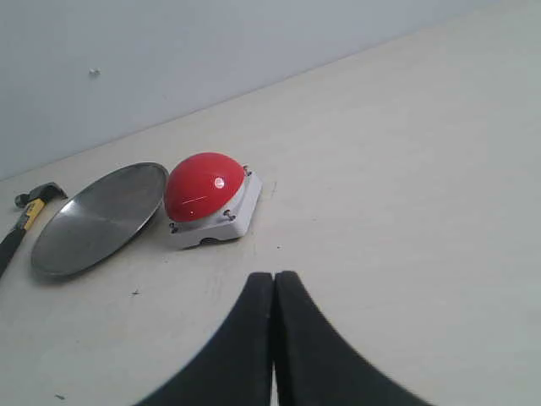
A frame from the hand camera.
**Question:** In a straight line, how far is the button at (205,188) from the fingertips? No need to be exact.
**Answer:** 30 cm

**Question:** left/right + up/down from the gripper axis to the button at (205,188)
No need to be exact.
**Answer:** left 6 cm and down 7 cm

